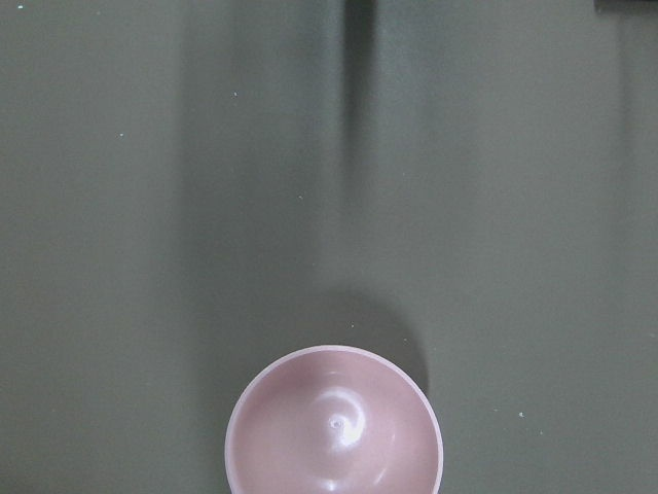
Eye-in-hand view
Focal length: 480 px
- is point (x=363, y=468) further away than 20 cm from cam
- yes
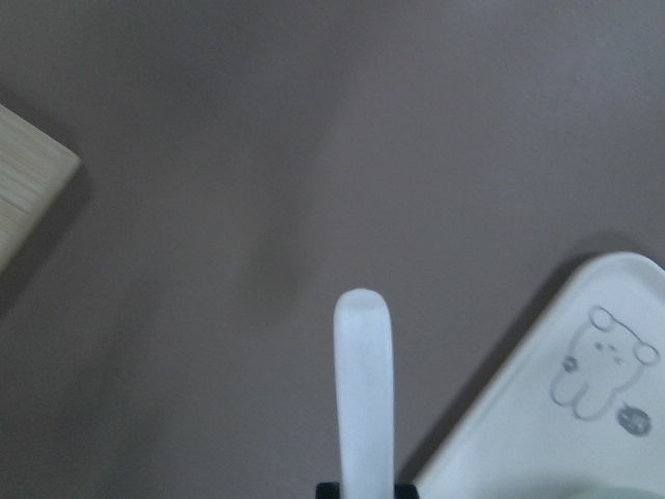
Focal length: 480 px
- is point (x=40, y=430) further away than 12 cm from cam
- yes
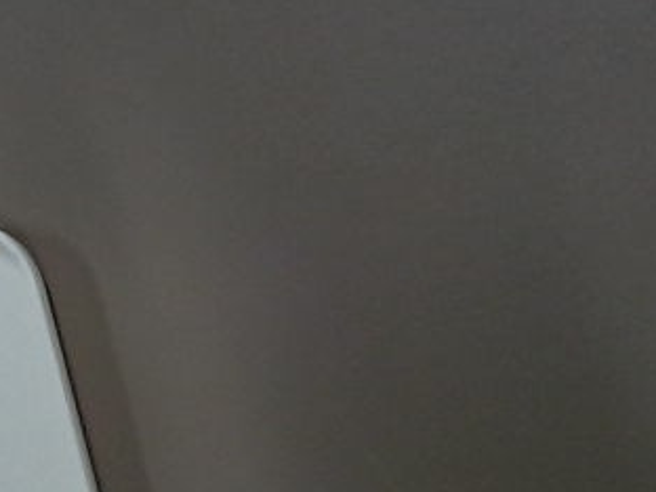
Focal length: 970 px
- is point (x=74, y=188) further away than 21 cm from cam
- yes
